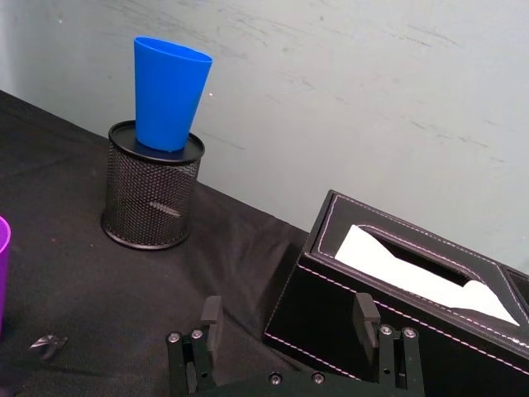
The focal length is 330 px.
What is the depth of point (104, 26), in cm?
72.6
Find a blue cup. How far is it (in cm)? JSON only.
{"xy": [171, 72], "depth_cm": 24.3}
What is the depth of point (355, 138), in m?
0.654
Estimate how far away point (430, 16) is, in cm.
54.0
